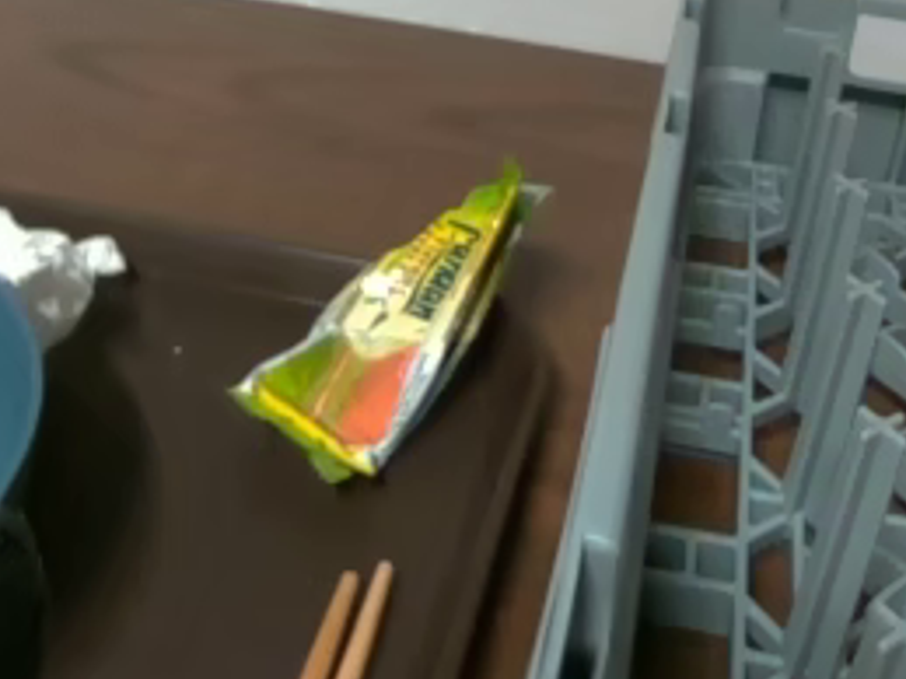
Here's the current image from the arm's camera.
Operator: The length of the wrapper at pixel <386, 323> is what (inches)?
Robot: Taking its longest dimension, the wrapper at pixel <386, 323> measures about 4.6 inches.
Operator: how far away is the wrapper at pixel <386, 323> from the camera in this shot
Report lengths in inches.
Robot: Measured from the camera, the wrapper at pixel <386, 323> is 14.6 inches away.
